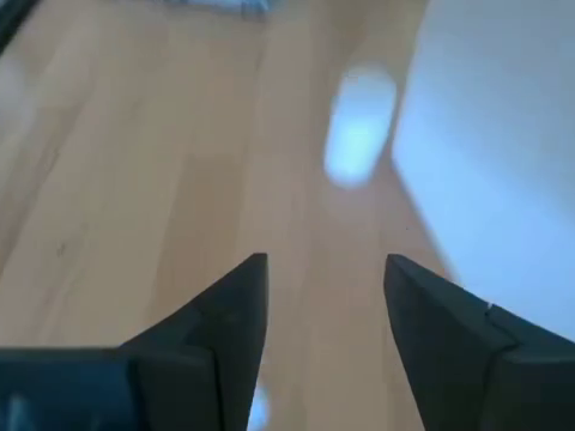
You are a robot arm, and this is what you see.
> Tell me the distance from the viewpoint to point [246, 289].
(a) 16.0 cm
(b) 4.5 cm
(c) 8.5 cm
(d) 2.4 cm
(c)
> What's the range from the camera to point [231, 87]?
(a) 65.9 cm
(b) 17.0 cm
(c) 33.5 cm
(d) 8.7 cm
(c)
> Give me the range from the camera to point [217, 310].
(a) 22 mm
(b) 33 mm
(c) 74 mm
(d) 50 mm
(c)
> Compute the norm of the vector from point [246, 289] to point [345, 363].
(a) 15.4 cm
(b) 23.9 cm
(a)
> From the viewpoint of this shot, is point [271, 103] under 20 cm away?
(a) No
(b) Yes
(a)
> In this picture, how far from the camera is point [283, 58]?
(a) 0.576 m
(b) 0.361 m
(b)
